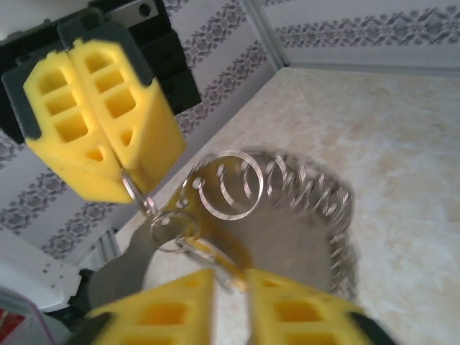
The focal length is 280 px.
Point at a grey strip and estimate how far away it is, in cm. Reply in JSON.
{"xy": [430, 26], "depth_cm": 50.7}
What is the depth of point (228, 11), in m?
0.78
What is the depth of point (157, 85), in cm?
10.3
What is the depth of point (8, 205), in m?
0.68
